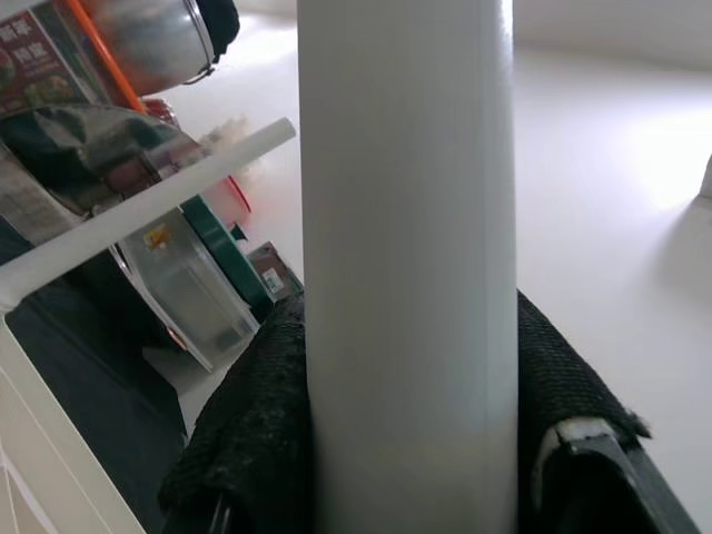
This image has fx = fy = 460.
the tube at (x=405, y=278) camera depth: 5.7 cm.
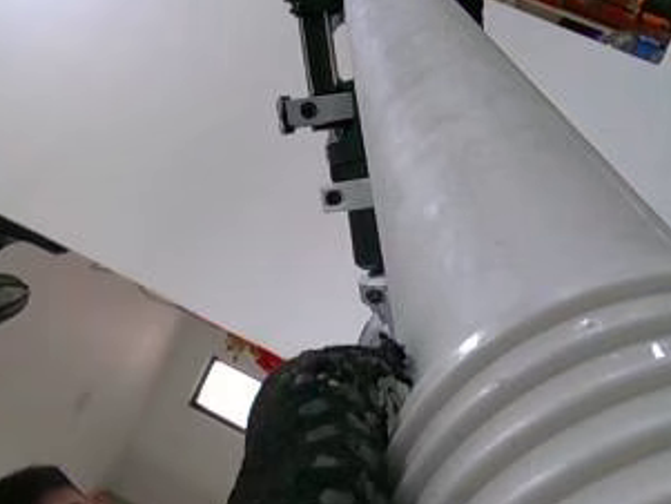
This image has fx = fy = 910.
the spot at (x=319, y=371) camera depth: 8.3 cm.
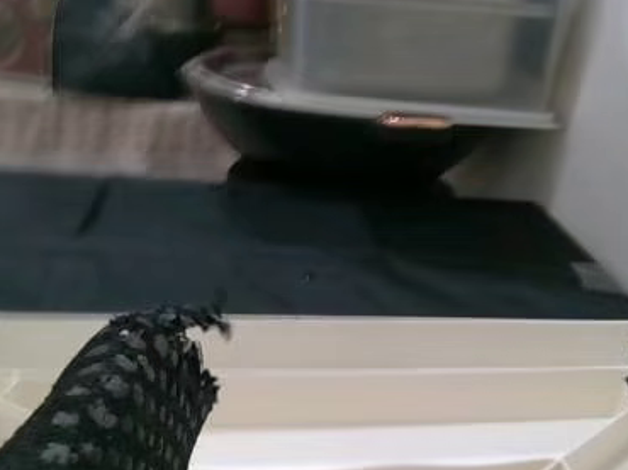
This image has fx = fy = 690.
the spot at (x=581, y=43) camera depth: 62.5 cm.
